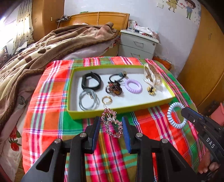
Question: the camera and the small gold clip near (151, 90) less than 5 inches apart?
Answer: no

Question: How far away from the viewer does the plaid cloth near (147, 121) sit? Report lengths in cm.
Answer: Depth: 17.8 centimetres.

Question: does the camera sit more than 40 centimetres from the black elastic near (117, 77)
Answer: no

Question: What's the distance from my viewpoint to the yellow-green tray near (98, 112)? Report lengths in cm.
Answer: It's roughly 15.5 centimetres from the lens.

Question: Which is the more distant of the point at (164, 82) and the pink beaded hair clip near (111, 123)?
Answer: The point at (164, 82).

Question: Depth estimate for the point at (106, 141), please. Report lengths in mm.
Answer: 145 millimetres or so.

